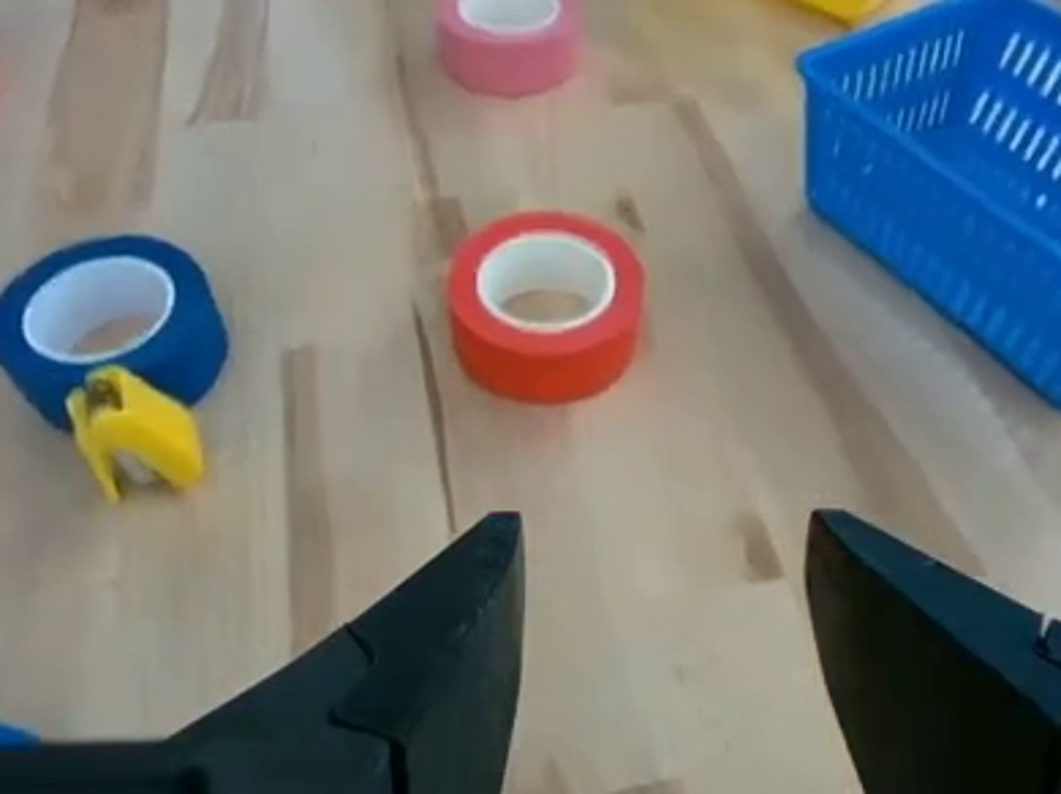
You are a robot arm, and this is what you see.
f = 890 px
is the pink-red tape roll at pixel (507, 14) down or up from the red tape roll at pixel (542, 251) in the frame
up
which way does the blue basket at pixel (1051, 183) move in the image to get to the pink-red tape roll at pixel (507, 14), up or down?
up
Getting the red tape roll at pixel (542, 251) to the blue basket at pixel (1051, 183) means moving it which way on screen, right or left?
right
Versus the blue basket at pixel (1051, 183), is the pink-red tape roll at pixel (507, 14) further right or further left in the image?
left
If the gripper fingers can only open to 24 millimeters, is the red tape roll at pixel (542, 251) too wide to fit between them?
yes
